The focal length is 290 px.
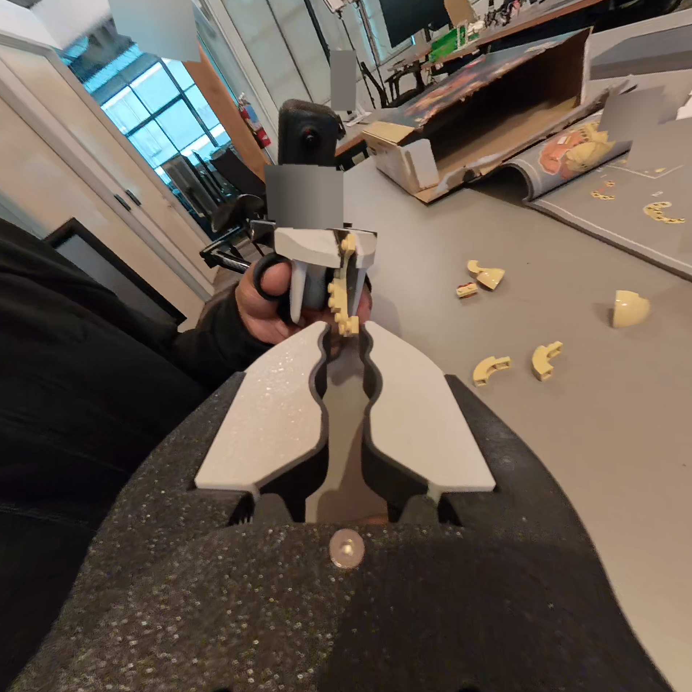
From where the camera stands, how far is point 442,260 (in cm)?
30.4

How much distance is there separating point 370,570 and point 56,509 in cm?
21.1

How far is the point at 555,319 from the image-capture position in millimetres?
199

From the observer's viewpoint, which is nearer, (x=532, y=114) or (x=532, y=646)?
(x=532, y=646)

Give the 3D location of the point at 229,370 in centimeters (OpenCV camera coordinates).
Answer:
(-13.5, 2.7, 33.5)

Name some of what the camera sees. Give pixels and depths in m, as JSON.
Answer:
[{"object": "studded curved plate", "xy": [338, 295], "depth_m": 0.150}, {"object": "open cardboard box", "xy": [488, 122], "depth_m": 0.516}, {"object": "small tan brick", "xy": [351, 325], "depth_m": 0.136}, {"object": "grey table", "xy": [563, 450], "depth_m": 0.147}, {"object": "open booklet", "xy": [601, 193], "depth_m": 0.255}, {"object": "tan dome", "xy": [631, 309], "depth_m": 0.169}]

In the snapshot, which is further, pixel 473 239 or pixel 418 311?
pixel 473 239

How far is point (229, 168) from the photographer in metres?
2.063

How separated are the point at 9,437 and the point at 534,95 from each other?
75.0 centimetres

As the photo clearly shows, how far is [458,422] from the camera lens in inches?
3.08

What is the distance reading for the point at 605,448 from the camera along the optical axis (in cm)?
14.0

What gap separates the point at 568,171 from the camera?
0.272 m

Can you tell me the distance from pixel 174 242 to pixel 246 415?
12.814 ft

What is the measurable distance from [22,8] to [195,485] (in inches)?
193.90

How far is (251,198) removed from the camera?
58.6cm

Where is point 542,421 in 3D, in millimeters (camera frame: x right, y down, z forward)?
(107, 41, 160)

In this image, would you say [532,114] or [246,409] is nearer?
[246,409]

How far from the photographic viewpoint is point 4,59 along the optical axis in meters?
2.285
